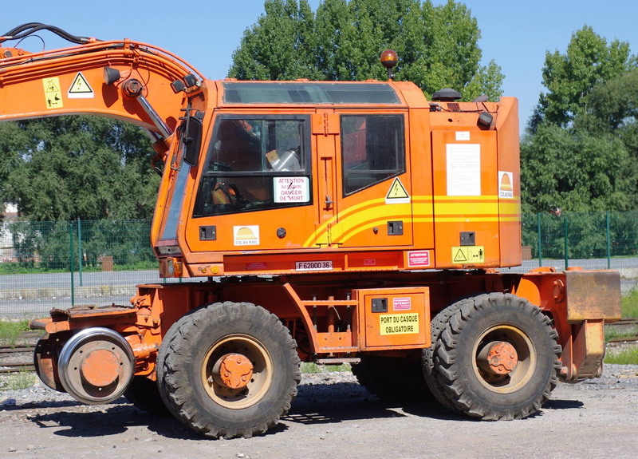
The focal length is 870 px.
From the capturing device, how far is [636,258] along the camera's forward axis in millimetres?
26641

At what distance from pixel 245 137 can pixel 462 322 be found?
112 inches

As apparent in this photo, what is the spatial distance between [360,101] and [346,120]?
0.28 m

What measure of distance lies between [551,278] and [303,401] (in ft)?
10.6

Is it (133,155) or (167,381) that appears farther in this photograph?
(133,155)

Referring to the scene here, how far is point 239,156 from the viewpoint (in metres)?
8.30

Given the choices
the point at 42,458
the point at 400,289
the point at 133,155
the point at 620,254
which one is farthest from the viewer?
the point at 133,155

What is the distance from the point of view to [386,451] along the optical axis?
7.46 meters

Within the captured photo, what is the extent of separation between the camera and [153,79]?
29.9ft

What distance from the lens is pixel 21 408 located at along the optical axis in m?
9.84

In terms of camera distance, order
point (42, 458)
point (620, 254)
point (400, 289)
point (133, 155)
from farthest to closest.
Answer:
point (133, 155), point (620, 254), point (400, 289), point (42, 458)

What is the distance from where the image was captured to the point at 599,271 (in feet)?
30.5

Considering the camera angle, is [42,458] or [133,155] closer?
[42,458]

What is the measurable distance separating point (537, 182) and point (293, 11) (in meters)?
18.3

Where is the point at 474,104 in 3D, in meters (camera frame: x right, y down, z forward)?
(1.65, -1.31, 9.18)

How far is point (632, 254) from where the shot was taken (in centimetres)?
2664

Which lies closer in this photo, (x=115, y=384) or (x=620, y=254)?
(x=115, y=384)

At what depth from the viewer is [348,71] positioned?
50281 mm

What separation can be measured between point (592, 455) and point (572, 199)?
4009 centimetres

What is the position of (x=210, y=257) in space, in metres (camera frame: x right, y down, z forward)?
(-1.02, 0.26, 8.17)

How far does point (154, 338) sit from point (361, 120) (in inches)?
117

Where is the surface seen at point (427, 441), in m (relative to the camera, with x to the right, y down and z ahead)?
(0.98, 1.91, 7.84)

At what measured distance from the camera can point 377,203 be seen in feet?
28.2
